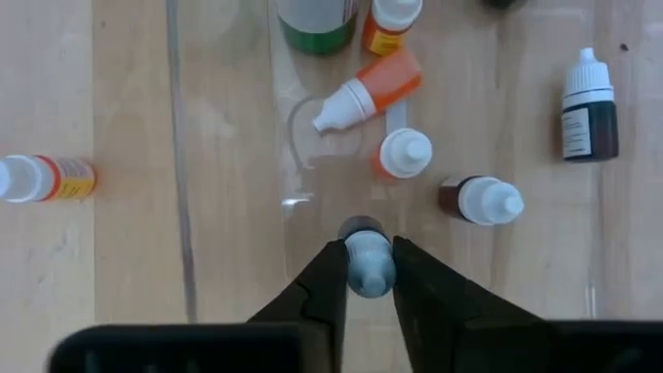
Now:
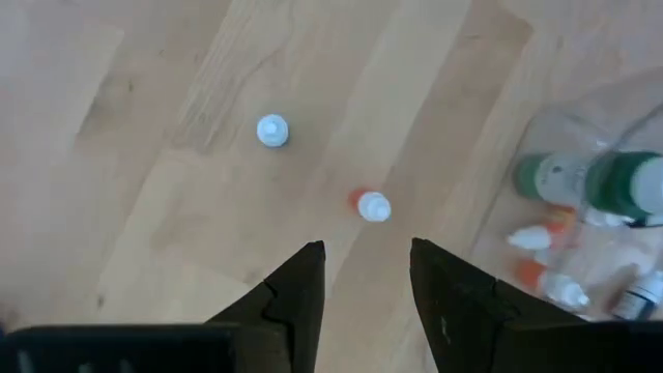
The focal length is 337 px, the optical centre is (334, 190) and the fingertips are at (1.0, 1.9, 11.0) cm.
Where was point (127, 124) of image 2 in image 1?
out of view
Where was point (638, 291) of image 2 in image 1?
[575, 101]
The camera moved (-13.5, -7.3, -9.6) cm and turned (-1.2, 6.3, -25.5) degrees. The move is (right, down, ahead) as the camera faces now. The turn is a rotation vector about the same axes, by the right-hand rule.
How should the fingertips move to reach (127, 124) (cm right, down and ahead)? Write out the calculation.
Match in image 1: out of view, so can't triangulate
Depth ≈ 20.3 cm
Right of the camera = (x − centre x) × depth ÷ focal length = (127 − 334) × 20.3 ÷ 337 = -12.5 cm
Down from the camera = (y − centre y) × depth ÷ focal length = (124 − 190) × 20.3 ÷ 337 = -4.0 cm
From the fingertips = (right, down, depth) − fingertips = (-12.5, -4.0, 20.3) − (1.0, 1.9, 11.0) = (-13.5, -5.9, 9.3) cm
If I closed now, would that point be between the fingertips? no
